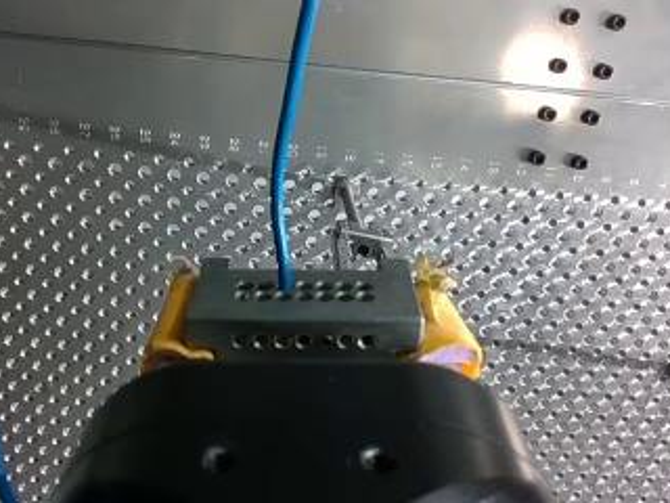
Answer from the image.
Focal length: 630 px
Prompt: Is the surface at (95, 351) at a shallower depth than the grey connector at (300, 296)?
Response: no

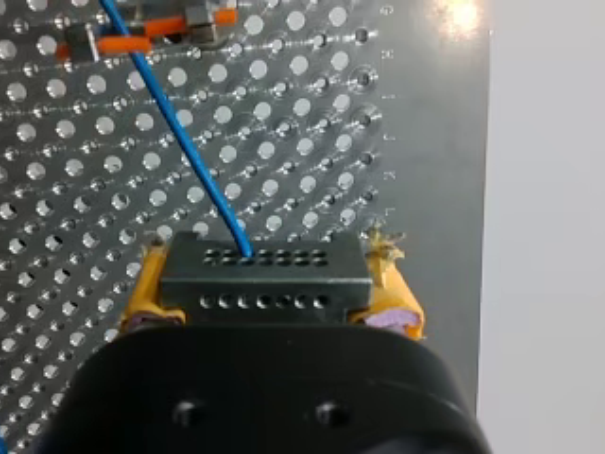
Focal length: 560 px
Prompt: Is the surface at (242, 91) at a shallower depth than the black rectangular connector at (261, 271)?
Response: no

